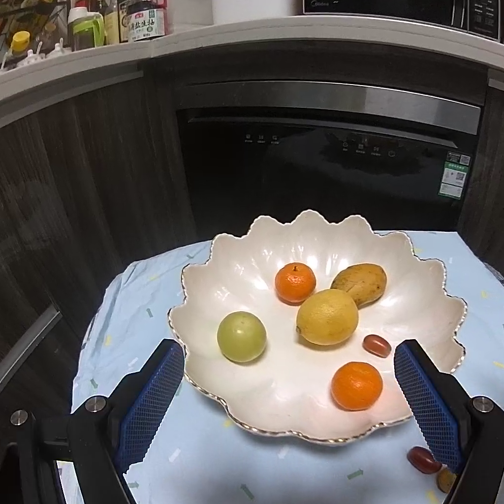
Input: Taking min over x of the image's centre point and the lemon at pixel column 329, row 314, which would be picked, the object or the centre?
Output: The centre
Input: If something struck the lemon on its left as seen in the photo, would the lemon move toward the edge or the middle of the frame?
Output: The edge
